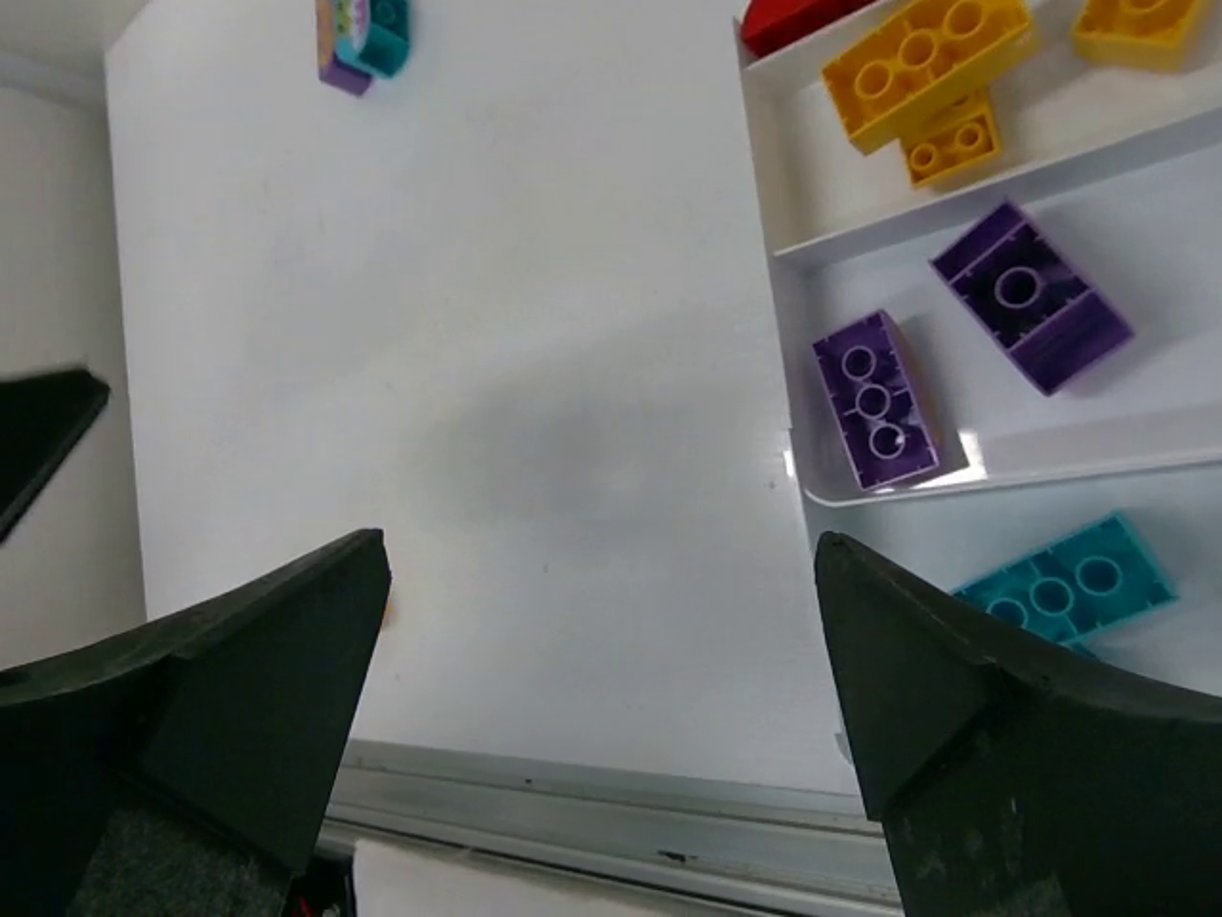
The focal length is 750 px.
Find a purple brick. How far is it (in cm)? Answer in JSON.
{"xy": [1045, 316], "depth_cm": 23.9}
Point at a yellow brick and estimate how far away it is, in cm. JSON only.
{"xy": [940, 48], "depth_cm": 24.7}
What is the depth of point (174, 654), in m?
0.084
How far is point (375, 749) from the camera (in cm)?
52.2
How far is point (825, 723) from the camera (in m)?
0.324
